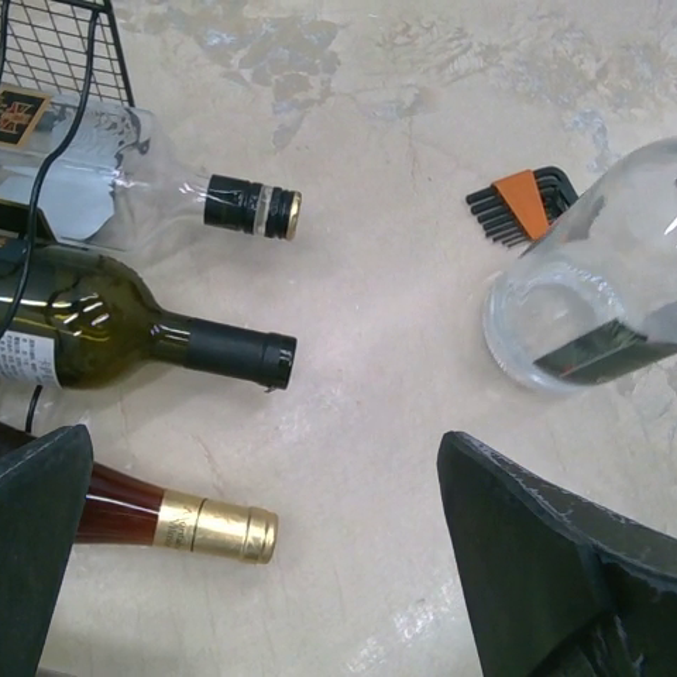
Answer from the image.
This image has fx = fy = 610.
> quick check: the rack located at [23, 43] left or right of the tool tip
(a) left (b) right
a
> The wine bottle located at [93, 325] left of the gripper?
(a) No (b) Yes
b
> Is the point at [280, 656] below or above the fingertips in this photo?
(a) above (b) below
b
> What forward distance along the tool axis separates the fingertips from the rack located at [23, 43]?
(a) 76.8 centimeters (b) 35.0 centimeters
b
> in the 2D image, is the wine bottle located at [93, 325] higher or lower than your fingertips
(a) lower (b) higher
b
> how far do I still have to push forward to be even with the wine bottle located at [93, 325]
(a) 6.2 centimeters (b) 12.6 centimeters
b
